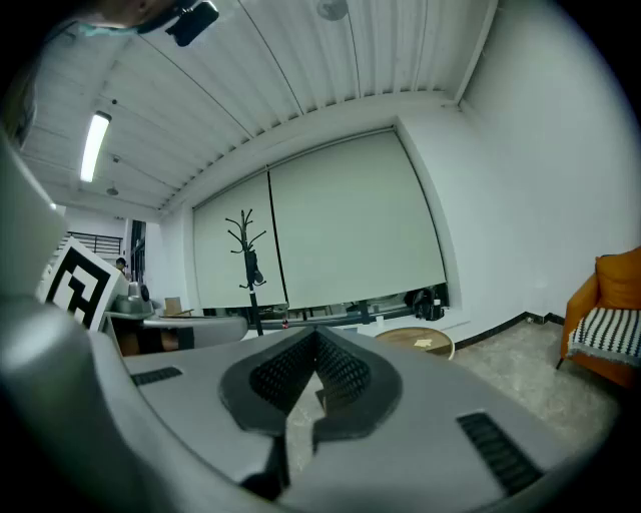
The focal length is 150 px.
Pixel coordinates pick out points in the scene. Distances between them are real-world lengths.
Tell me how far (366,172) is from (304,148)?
87.1cm

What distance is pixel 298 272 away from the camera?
1703 millimetres

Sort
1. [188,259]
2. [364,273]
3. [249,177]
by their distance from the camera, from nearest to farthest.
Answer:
[364,273], [249,177], [188,259]

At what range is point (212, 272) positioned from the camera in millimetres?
2118

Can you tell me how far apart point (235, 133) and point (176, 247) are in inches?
88.04

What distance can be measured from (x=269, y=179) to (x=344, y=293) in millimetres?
1739

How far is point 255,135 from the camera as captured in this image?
1.652 m

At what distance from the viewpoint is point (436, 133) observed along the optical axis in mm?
1132

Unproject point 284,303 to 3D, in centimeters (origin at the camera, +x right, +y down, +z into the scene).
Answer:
(-38.7, 58.3, 173.8)

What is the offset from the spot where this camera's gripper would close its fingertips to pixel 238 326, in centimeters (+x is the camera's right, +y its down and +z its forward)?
(-6.6, 1.4, 1.7)

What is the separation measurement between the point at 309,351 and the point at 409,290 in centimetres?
159.2

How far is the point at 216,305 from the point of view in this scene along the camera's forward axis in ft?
6.799

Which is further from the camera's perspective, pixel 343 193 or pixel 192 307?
pixel 192 307

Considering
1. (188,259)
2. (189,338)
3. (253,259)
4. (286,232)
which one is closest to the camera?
(189,338)

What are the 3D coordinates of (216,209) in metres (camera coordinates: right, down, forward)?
(-1.654, -0.733, 2.173)

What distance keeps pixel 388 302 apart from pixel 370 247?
2.829 feet

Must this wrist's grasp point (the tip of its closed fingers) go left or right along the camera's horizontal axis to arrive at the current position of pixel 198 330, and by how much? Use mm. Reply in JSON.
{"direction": "left", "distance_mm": 89}

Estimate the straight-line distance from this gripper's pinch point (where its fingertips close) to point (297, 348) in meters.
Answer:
0.024

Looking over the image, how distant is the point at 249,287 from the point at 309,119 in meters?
2.005

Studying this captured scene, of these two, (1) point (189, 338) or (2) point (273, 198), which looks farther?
(2) point (273, 198)

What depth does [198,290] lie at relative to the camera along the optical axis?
2.234 metres

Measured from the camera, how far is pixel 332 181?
1640 millimetres

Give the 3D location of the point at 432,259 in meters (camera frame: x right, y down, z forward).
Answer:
(1.154, 0.047, 1.307)

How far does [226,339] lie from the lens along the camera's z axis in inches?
4.49

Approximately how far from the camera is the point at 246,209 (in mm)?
1973

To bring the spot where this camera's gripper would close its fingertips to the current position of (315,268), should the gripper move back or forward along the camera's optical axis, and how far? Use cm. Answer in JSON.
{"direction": "forward", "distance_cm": 154.2}

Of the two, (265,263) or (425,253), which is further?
(265,263)
